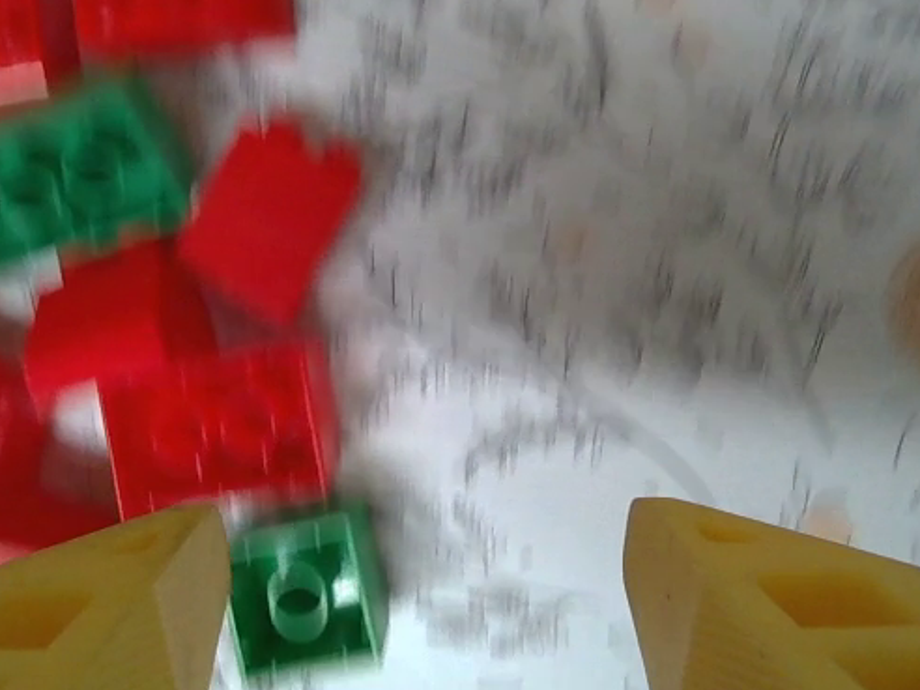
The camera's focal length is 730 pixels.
Prompt: If someone at the camera is told to take the rightmost of the two, which do they pick, the red lego at pixel [277, 201] or the green brick at pixel [90, 169]?
1: the green brick
2: the red lego
Response: 2: the red lego

Prompt: Would a coin placed midway between the red lego at pixel [277, 201] and the green brick at pixel [90, 169] be on the right of the green brick at pixel [90, 169] in the photo?
1: no
2: yes
Response: 2: yes

